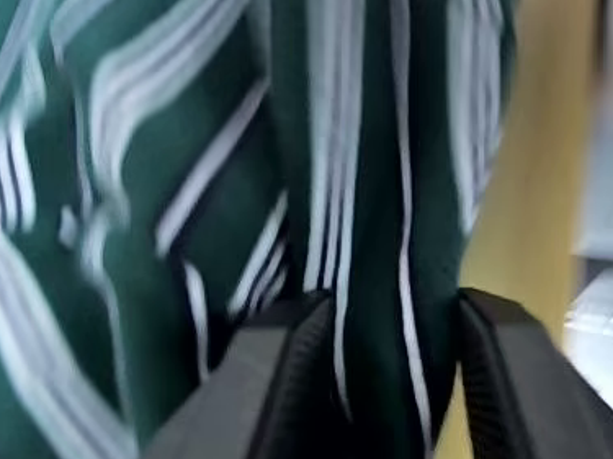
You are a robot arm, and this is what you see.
Q: Is the distance from the camera to the spot at pixel (424, 342) smaller than the distance from the camera to the spot at pixel (296, 379)?
A: no
Q: Can you tell how far the spot at pixel (530, 355) is from the camera?
A: ~6.7 centimetres
Q: Depth reading at the spot at pixel (396, 384)?
A: ~8.8 centimetres
Q: between the spot at pixel (409, 450) and the spot at pixel (4, 276) which is further from camera
A: the spot at pixel (4, 276)
